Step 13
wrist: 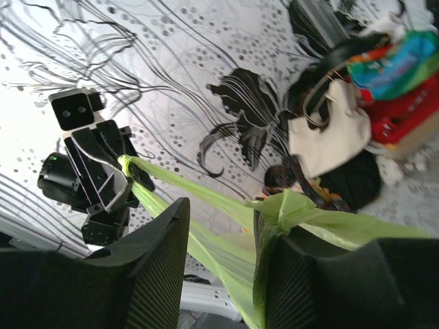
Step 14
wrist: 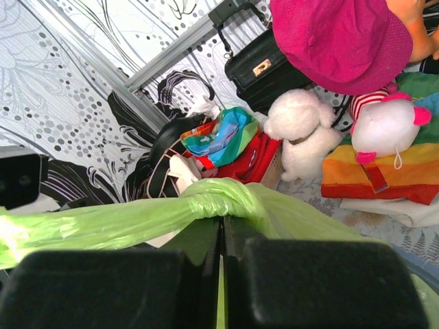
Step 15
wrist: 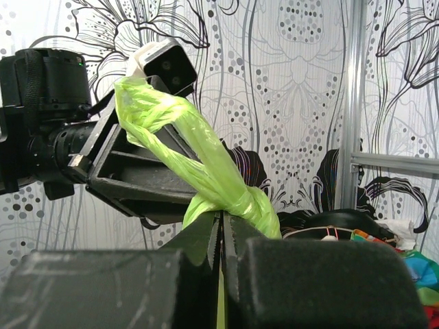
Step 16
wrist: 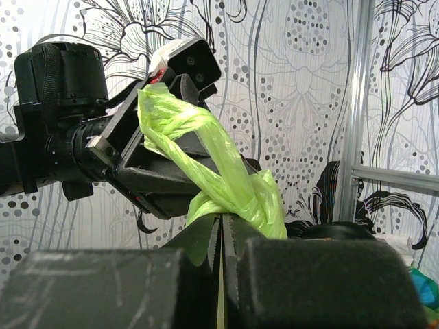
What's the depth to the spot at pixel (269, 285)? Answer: 0.031 meters.
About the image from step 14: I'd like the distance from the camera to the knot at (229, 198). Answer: 0.120 meters.
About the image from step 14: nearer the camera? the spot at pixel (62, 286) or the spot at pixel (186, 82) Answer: The spot at pixel (62, 286).
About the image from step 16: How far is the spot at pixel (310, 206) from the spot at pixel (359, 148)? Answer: 0.228 meters.
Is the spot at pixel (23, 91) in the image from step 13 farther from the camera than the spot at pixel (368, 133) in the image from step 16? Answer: No.
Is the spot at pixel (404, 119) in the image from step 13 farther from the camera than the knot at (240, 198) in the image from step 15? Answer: Yes.
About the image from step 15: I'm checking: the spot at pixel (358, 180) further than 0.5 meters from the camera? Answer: Yes.
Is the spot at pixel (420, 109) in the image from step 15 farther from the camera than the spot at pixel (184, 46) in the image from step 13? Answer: No.
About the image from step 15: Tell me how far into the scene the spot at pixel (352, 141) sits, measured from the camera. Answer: 0.796 meters.
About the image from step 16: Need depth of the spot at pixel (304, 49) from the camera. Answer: 0.728 meters.
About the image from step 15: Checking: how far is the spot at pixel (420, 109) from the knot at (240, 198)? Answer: 0.698 meters.
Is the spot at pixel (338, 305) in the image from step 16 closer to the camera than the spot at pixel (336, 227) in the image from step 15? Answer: Yes.
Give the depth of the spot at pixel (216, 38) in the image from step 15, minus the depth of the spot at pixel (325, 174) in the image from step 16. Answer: -0.161 meters.
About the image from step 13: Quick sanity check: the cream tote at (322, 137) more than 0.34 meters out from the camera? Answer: Yes.
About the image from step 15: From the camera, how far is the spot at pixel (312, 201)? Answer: 0.827 meters.
